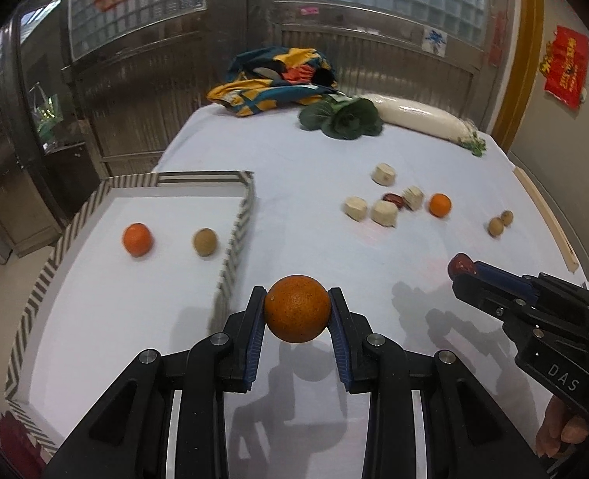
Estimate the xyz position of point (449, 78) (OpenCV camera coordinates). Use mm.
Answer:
(481, -499, 502)

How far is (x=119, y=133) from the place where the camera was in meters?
0.723

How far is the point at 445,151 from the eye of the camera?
0.413m

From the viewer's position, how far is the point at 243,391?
68mm

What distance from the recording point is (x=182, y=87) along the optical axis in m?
0.608

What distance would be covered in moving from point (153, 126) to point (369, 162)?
2.636 feet

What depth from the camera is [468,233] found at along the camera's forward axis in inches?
10.18

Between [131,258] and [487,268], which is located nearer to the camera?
[487,268]

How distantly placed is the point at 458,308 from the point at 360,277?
10.9cm

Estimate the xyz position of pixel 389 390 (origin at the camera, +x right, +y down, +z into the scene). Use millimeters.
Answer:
(27, 44, 56)

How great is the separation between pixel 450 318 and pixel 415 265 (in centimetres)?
6.7

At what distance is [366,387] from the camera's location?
6.7 cm

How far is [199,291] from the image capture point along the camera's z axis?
0.646ft

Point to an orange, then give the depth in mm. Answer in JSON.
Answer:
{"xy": [297, 309], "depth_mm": 98}

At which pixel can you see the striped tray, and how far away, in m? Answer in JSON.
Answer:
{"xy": [236, 233], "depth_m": 0.201}

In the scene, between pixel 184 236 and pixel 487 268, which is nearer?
pixel 487 268

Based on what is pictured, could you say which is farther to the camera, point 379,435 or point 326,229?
point 326,229

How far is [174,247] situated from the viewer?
0.748ft

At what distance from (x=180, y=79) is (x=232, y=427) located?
85.6 centimetres
